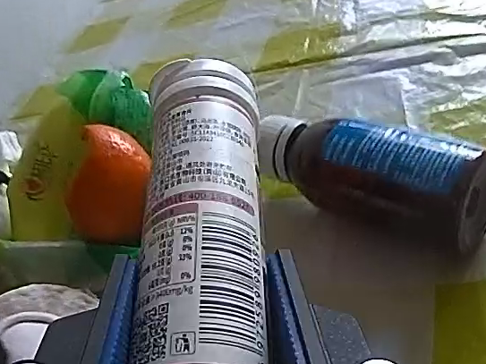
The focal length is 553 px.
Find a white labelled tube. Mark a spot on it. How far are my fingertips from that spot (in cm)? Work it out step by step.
Where the fingertips would meet: pixel (203, 291), depth ≈ 12.9 cm
White labelled tube: pixel (202, 242), depth ≈ 11.5 cm
Ahead = object depth - fingertip depth = 11.5 - 12.9 = -1.4 cm
Right of the fingertips ≈ 0.0 cm
Down from the fingertips ≈ -1.5 cm
Straight-line distance = √(ahead² + right² + down²) = √((-1.4)² + 0.0² + (-1.5)²) = 2.1 cm
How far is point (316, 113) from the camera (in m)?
0.303
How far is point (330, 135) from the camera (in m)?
0.218
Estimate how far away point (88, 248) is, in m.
0.244
